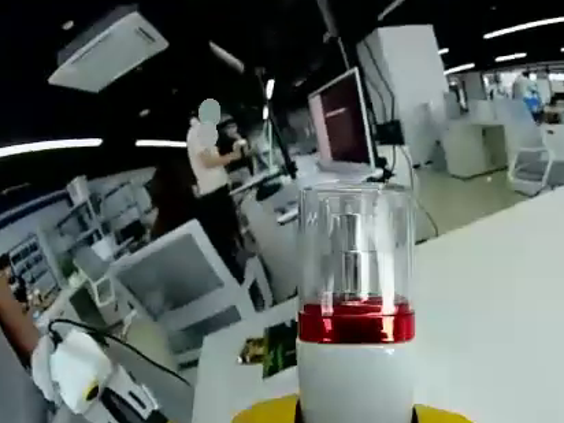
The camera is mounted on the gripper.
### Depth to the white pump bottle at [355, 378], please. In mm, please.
Around 71mm.

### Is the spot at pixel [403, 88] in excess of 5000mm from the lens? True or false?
false

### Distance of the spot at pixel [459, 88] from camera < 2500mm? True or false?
false

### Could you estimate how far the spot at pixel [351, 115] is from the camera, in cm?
The spot at pixel [351, 115] sits about 63.8cm away.

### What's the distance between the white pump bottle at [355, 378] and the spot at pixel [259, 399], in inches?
11.7in

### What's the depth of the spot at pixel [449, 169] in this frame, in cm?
That's 317.8cm.

